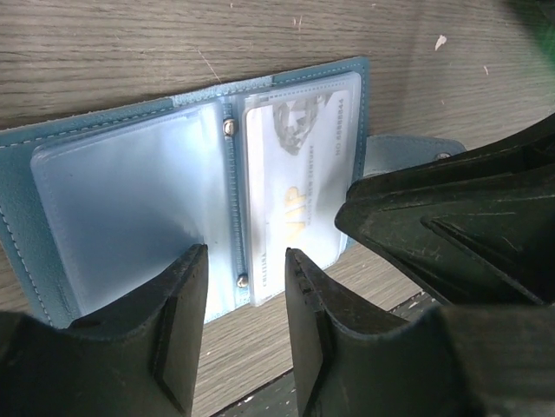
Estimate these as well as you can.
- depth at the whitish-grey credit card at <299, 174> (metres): 0.163
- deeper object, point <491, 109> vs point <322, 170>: point <491, 109>
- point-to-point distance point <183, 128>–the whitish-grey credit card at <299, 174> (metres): 0.058
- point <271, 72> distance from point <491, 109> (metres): 0.208
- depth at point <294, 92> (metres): 0.145
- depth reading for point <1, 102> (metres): 0.093
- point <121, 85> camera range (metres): 0.111
